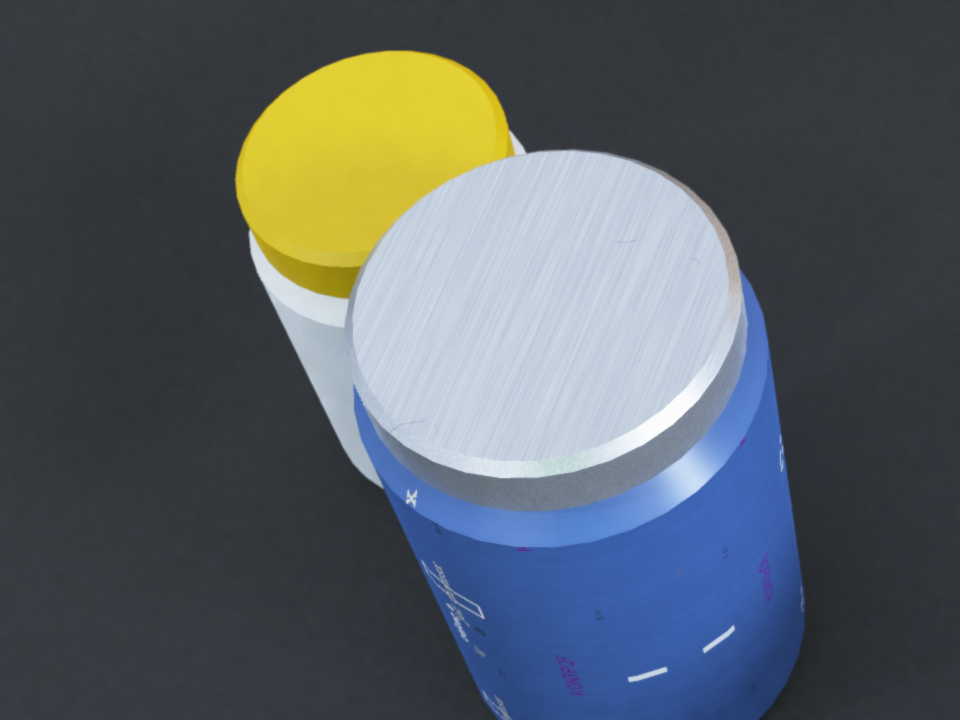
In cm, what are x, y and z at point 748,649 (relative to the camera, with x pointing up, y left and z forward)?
(-5.7, -5.3, 38.7)

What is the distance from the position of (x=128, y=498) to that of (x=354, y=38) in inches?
6.15

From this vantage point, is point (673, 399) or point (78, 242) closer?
point (673, 399)

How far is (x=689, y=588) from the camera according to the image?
0.354 meters

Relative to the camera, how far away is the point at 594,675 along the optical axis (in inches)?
14.64

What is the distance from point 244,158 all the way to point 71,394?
4.95 inches

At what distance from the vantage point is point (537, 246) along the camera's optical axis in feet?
1.124

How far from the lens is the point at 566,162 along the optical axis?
0.352m

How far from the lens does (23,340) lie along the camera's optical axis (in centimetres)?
52.1

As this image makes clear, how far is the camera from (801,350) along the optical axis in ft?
1.540

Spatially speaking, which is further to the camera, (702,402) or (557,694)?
(557,694)

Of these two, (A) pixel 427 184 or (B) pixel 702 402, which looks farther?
(A) pixel 427 184

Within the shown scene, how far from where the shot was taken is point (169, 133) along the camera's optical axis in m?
0.554

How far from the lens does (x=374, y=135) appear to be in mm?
404

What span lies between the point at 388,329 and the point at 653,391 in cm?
4.9

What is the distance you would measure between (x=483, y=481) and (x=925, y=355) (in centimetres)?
17.5

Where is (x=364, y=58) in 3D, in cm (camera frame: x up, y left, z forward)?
(6.4, 2.5, 41.7)

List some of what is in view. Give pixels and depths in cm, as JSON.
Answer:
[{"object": "jar", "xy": [583, 440], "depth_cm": 31.8}]
